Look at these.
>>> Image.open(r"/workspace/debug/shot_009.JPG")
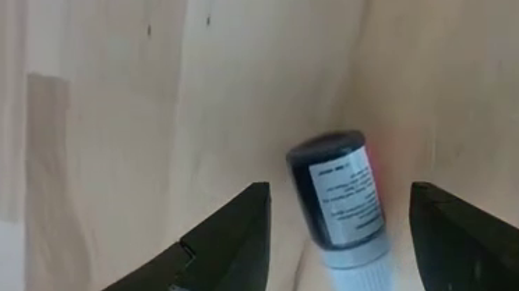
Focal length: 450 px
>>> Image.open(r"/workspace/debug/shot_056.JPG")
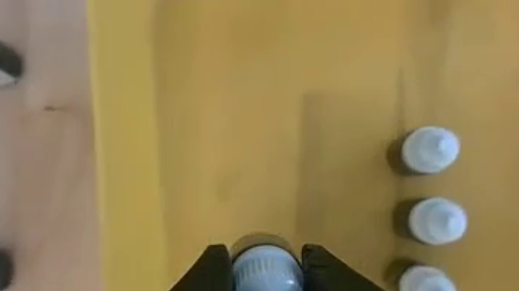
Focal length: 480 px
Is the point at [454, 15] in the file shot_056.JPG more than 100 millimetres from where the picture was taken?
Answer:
Yes.
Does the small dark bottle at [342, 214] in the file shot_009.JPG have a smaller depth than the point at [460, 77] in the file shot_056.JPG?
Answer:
Yes.
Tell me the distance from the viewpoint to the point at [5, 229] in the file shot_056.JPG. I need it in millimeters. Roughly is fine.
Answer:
219
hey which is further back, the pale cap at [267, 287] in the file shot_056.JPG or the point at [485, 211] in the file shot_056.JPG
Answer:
point at [485, 211] in the file shot_056.JPG
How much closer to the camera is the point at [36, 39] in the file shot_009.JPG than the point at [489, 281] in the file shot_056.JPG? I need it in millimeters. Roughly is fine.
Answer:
90
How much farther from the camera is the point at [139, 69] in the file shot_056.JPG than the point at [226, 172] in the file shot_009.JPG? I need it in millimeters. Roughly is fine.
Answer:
106
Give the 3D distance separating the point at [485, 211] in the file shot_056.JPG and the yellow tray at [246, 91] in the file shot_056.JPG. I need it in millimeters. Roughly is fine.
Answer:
121
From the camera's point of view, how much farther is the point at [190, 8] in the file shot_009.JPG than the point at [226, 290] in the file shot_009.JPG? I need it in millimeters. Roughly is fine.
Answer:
47
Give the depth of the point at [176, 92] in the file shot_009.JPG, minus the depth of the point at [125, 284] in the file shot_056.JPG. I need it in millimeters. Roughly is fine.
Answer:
-95
